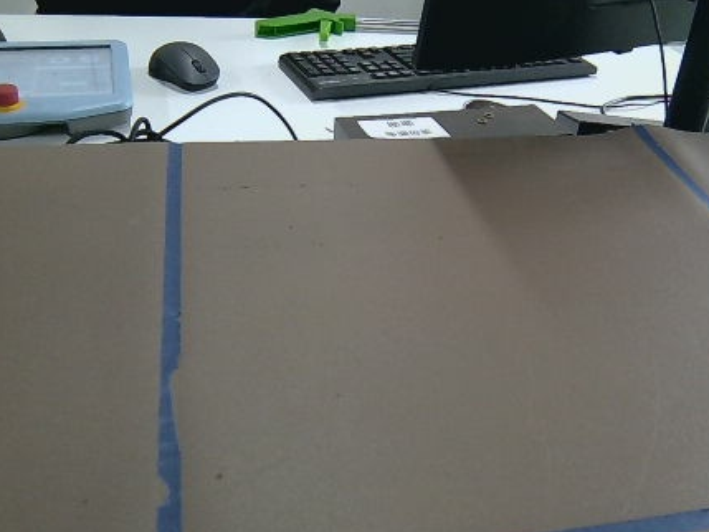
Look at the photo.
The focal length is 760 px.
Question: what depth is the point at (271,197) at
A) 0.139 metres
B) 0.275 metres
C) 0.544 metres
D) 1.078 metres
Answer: C)

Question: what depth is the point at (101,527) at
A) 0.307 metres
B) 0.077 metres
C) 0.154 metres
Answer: A)

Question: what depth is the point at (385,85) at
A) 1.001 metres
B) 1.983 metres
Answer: A)

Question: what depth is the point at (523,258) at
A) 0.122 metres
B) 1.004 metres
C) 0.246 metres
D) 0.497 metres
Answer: D)

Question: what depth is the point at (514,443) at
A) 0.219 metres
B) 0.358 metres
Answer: B)

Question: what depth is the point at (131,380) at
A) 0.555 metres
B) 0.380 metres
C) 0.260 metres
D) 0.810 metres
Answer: B)

